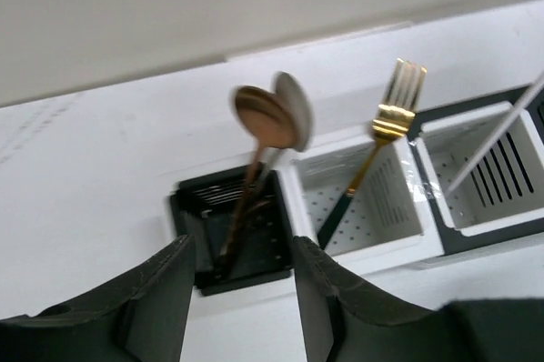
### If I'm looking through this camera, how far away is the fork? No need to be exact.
About 25 cm.

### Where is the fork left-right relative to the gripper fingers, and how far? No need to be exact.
Right by 10 cm.

